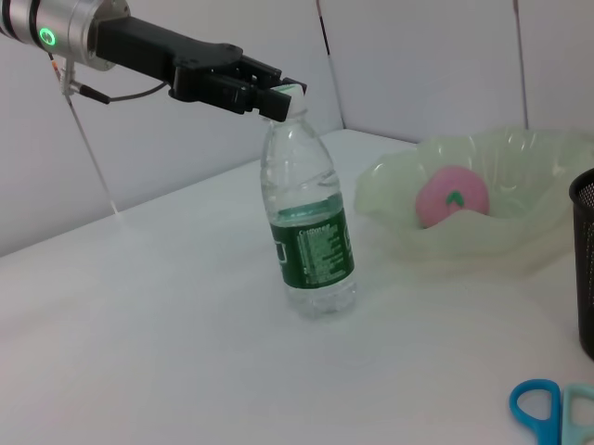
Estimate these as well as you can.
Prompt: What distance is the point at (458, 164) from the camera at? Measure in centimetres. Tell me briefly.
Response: Maybe 58.4 cm.

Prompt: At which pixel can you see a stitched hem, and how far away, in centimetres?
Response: I can't spot any stitched hem.

